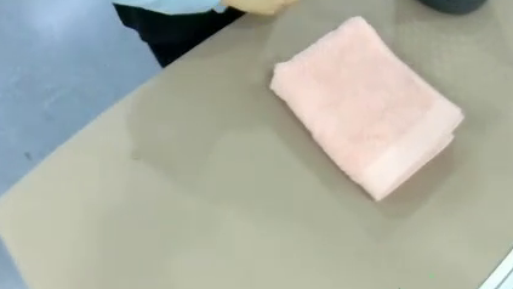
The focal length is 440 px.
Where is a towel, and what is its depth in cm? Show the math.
Location: (366, 106)
Endpoints: (309, 48), (424, 163)
Apparent size = sqrt((424 - 309)^2 + (163 - 48)^2) = 163 px
True size ≈ 24.4 cm
Depth = focal length * true size / apparent size = 440 * 24.4 / 163 = 65.9 cm
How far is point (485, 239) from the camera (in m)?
0.609
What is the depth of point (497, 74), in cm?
69.9
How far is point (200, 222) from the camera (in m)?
0.631
